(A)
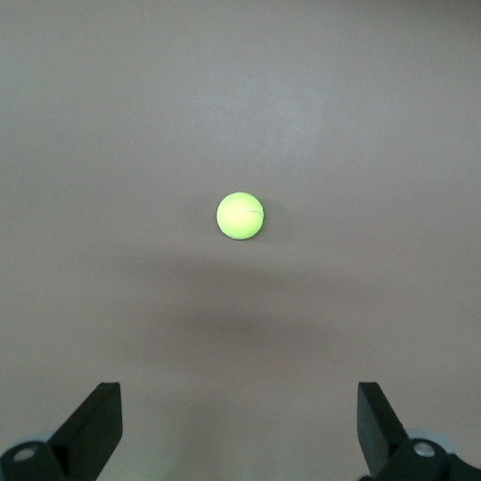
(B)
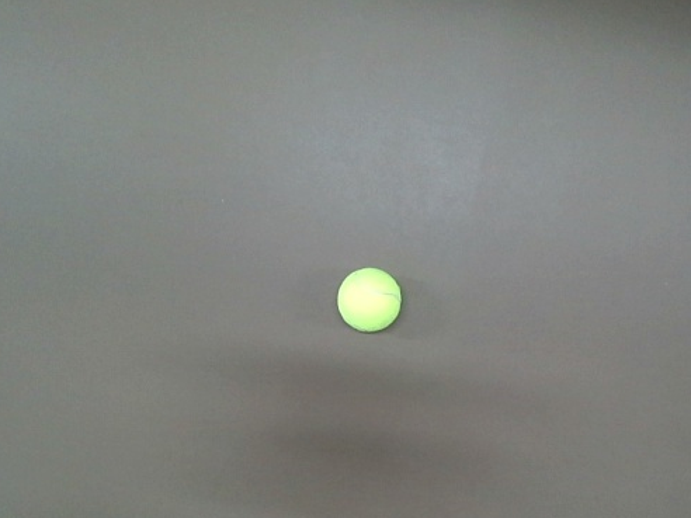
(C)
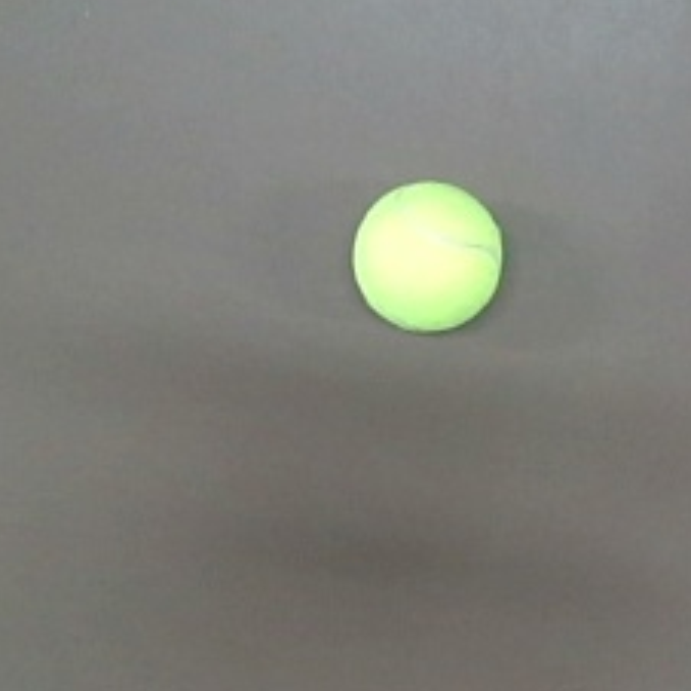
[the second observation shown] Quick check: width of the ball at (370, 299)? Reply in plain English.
To fit around the ball at (370, 299), the fingers should spread 66 millimeters.
